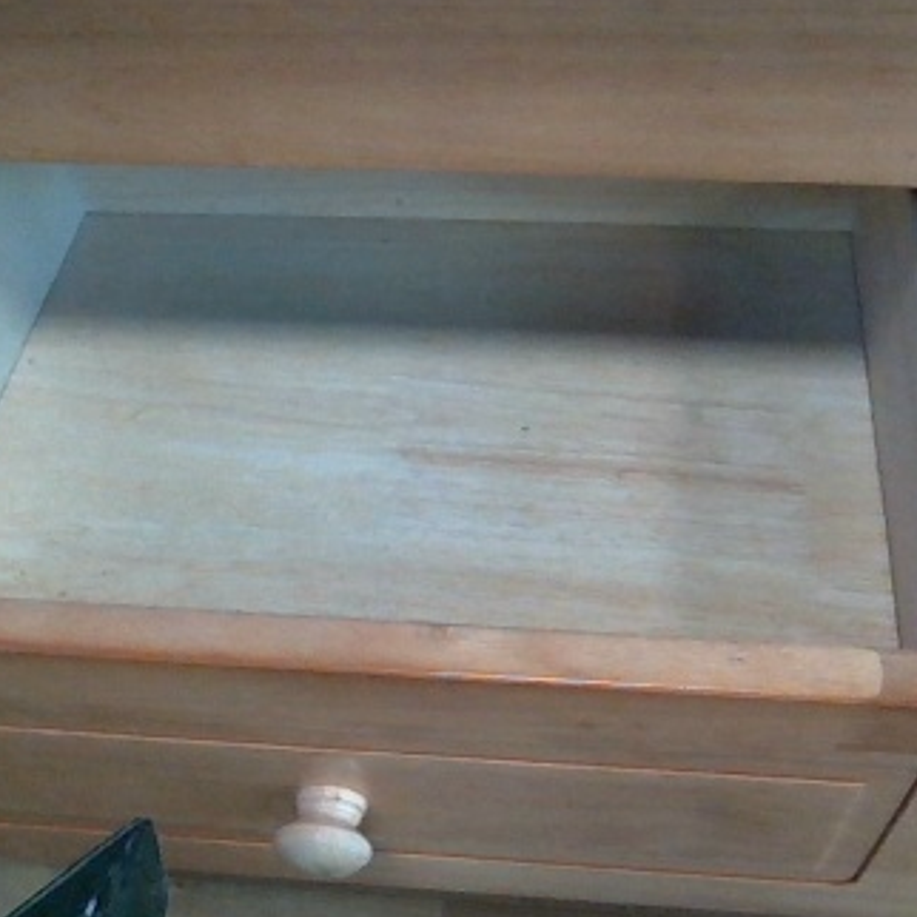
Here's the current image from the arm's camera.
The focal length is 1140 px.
<question>Jaw opening for the round knob at pixel <331, 824>?</question>
<answer>About 0.021 metres.</answer>
<question>Report the depth value at the round knob at pixel <331, 824>.</question>
<answer>I'd say 0.289 metres.</answer>
